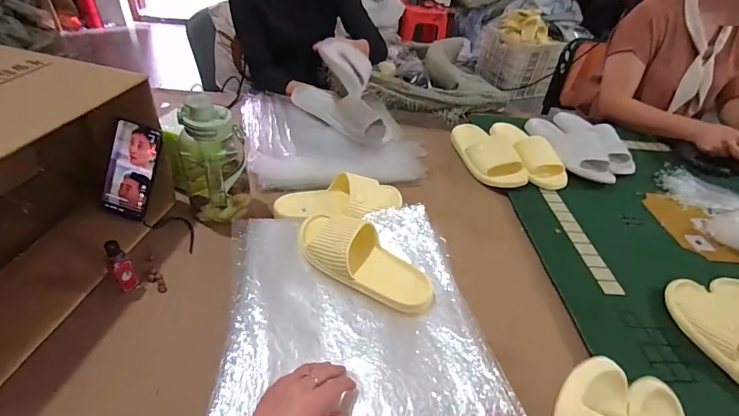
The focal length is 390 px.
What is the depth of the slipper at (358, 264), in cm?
62.1
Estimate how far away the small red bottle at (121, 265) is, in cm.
54.8
